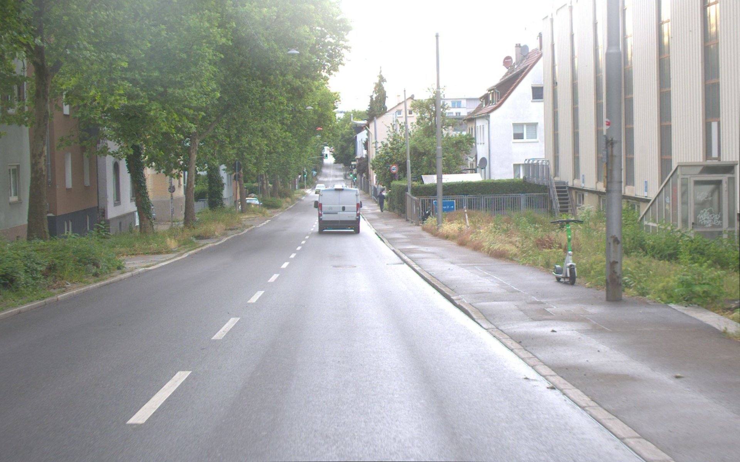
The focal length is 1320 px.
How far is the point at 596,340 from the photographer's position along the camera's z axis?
47.8ft

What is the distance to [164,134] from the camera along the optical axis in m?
47.4

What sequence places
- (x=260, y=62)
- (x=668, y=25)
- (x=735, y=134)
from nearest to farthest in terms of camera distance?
1. (x=735, y=134)
2. (x=668, y=25)
3. (x=260, y=62)

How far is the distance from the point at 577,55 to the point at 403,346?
53293mm

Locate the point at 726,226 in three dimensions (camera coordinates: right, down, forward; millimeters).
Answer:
(9119, -4, 33562)

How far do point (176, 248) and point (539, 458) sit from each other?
34454 mm

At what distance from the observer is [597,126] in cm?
6099

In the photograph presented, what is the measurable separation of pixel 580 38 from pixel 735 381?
55.1 meters

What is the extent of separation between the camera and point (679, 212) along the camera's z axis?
34.4 m

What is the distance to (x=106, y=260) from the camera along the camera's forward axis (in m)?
28.2

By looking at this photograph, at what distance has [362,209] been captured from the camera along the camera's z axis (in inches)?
2497

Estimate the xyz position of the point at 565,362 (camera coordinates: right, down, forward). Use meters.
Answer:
(1.94, 1.33, 12.92)

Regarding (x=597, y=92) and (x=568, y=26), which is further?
(x=568, y=26)

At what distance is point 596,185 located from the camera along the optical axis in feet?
202

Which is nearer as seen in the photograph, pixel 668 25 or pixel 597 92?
pixel 668 25

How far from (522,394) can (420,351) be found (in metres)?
3.30

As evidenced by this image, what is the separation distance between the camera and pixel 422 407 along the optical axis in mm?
10157

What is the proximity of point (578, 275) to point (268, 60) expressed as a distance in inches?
1576

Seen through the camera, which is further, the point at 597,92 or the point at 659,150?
the point at 597,92

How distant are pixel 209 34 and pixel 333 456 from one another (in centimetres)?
3415

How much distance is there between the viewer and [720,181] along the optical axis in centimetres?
3322

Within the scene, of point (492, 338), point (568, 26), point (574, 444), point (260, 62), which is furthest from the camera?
point (568, 26)

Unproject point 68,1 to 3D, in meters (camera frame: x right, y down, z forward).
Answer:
(-6.72, -5.03, 29.71)
